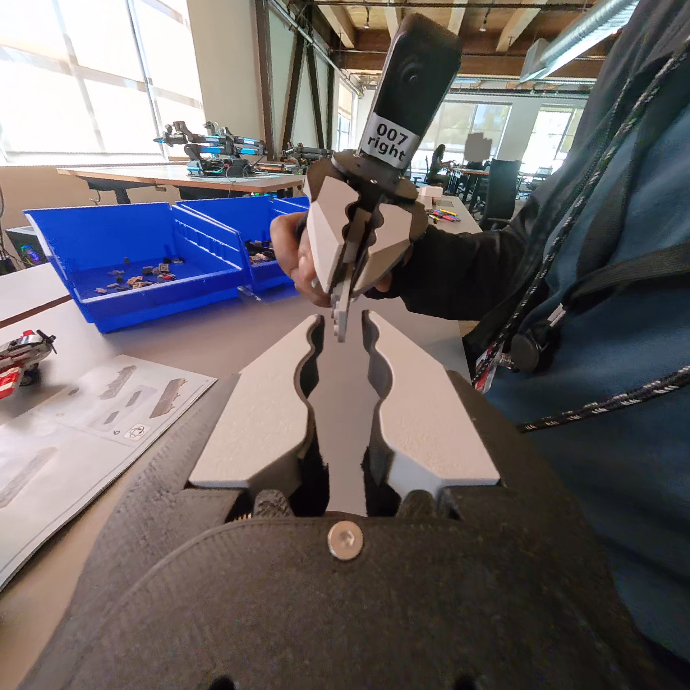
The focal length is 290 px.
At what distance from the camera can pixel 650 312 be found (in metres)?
0.134

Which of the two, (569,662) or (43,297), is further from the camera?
(43,297)

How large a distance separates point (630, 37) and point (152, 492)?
35.3 cm

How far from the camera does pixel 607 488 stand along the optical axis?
0.147 metres

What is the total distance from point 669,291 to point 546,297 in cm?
11.0

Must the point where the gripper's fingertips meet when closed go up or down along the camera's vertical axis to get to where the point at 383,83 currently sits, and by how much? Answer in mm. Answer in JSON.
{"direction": "up", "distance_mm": 159}

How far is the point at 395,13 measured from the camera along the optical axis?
16.112 feet

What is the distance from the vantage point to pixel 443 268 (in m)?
0.325

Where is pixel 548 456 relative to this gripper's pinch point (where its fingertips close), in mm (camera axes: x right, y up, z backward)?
(127, -86, -29)

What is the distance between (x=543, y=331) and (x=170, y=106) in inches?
176.46

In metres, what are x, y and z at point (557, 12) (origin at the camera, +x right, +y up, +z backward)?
(3.315, 5.178, -4.507)

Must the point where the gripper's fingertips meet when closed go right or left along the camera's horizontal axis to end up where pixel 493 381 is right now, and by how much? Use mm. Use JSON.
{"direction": "right", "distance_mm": 135}

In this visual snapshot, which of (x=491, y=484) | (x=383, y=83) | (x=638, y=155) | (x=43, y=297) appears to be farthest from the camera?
(x=43, y=297)

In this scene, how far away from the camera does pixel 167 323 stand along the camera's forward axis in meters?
0.399

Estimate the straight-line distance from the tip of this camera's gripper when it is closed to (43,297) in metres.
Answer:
0.539

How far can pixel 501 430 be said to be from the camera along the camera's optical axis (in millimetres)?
75

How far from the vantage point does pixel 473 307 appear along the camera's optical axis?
1.146ft

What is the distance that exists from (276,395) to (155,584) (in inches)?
1.85

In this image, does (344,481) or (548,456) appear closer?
(548,456)

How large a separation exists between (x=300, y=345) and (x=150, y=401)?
0.822 ft

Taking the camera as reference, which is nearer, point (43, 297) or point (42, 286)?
point (43, 297)

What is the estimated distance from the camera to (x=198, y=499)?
0.198ft

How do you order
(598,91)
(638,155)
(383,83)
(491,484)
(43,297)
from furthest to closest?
(43,297)
(598,91)
(383,83)
(638,155)
(491,484)

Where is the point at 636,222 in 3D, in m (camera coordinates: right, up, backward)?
(0.149, 0.062, -0.148)

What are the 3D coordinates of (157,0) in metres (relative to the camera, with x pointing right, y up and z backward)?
(-1.847, 3.392, -2.848)

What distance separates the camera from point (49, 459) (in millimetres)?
223

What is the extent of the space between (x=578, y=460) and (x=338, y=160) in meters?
0.247
